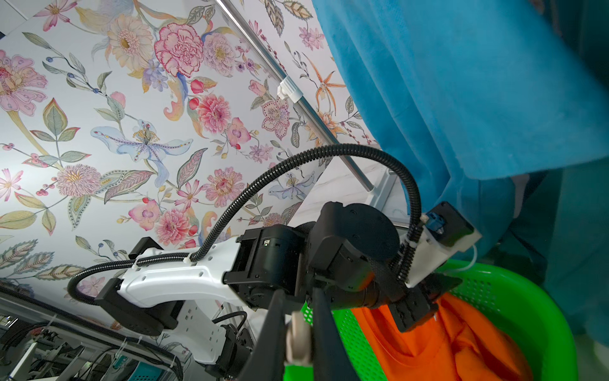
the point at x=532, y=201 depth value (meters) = 0.29
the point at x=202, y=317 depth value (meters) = 0.41
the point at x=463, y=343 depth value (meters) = 0.28
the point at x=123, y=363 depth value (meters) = 0.84
